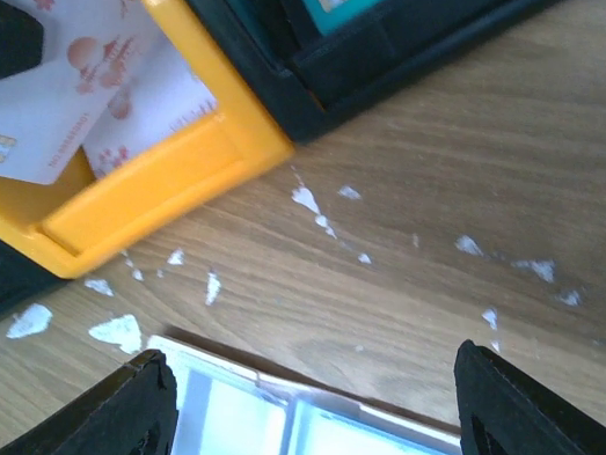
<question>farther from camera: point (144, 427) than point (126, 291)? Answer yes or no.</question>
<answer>no</answer>
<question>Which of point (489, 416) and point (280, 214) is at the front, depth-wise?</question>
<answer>point (489, 416)</answer>
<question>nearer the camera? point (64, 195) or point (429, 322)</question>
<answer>point (429, 322)</answer>
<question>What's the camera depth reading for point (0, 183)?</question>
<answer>18.0 centimeters</answer>
